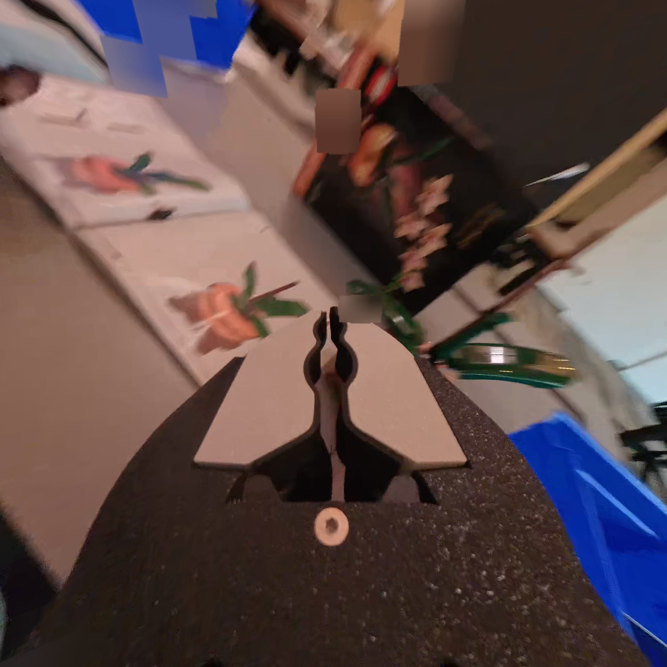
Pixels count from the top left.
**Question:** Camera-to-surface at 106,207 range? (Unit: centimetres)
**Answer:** about 23.2 cm

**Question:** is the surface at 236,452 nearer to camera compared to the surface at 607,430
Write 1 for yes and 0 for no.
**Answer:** 1

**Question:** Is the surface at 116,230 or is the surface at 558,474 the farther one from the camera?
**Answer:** the surface at 116,230

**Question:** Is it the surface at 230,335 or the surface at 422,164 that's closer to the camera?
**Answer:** the surface at 230,335

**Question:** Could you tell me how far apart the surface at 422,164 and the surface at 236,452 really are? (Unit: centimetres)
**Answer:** about 34.4 cm

